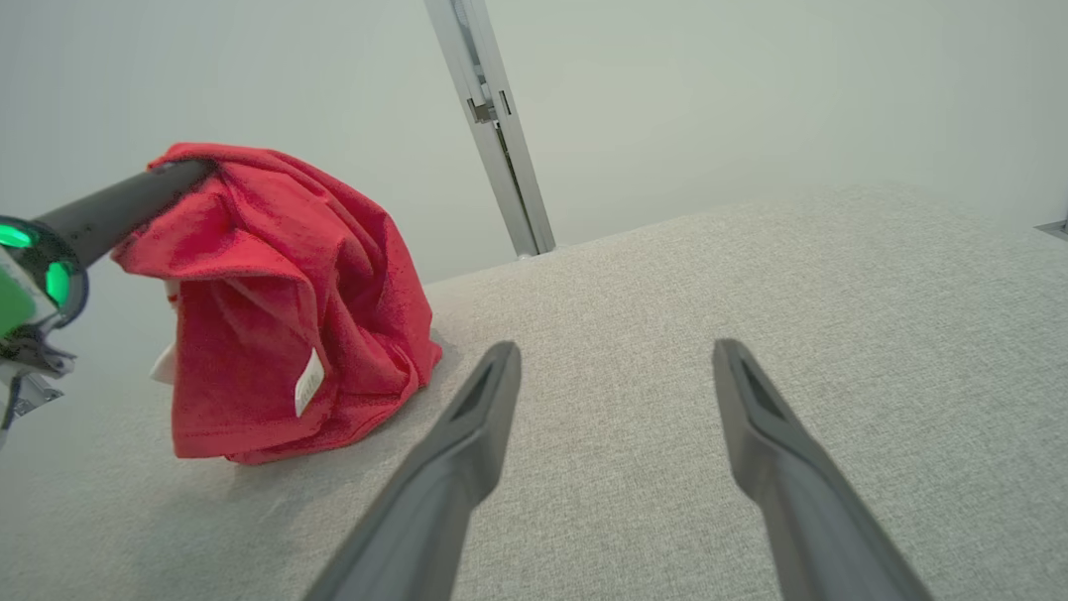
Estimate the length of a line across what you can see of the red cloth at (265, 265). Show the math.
True size ≈ 18.1 cm
Endpoints: (228, 146), (324, 449)
Apparent size = √((324 − 228)² + (449 − 146)²) = 318 px
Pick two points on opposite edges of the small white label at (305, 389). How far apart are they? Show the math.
True size ≈ 3.0 cm
Endpoints: (295, 410), (320, 360)
Apparent size = √((320 − 295)² + (410 − 360)²) = 56 px
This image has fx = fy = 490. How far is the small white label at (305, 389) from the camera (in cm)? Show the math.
Depth = focal length × true size / apparent size = 490 × 3.0 / 56 = 26.2 cm
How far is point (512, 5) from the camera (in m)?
0.678
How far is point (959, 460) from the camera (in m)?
0.217
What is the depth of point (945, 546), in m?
0.191
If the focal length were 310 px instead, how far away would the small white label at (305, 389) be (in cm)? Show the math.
Depth = focal length × true size / apparent size = 310 × 3.0 / 56 = 16.6 cm
